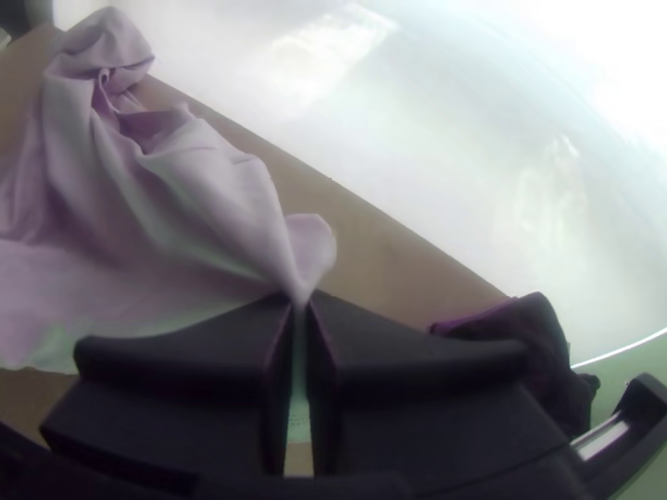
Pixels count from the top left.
| estimated depth of point (x=91, y=220) (centimetres) | 19.4 |
| camera range to point (x=373, y=115) (centimetres) | 38.6 |
| point (x=171, y=93) range from camera (centimetres) | 34.4 |
| point (x=320, y=192) range from camera (centimetres) | 33.9 |
